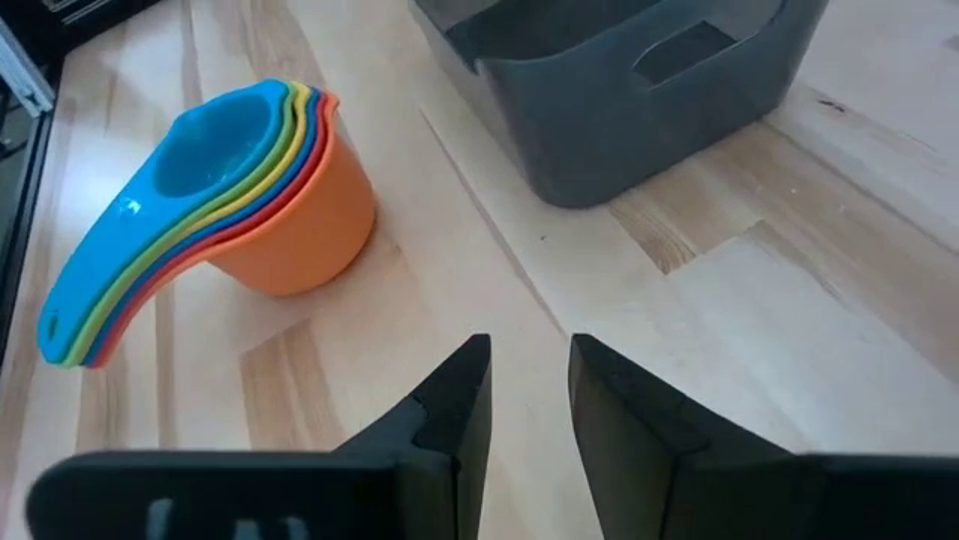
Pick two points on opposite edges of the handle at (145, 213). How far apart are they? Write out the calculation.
Real size ≈ 12.8 cm
Edges: (41, 316), (280, 83)
Size in pixels = √((280 − 41)² + (316 − 83)²) = 334 px
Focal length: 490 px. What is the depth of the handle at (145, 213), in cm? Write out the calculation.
Depth = focal length × real size / size in pixels = 490 × 12.8 / 334 = 18.8 cm
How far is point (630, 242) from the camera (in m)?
0.196
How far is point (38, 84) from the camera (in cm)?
43.0
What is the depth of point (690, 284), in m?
0.180
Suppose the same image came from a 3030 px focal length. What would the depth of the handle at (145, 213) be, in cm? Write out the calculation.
Depth = focal length × real size / size in pixels = 3030 × 12.8 / 334 = 116.1 cm
